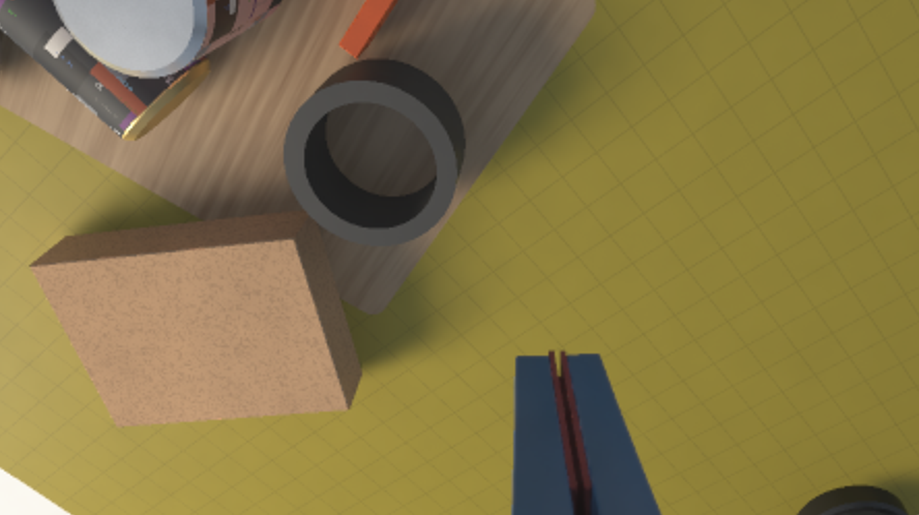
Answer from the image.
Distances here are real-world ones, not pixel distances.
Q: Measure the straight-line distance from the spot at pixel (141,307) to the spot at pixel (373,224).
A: 17.2 centimeters
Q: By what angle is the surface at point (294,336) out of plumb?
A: 90°
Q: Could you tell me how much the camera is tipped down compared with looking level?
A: 61°
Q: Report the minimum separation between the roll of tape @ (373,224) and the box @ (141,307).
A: 2.2 centimeters
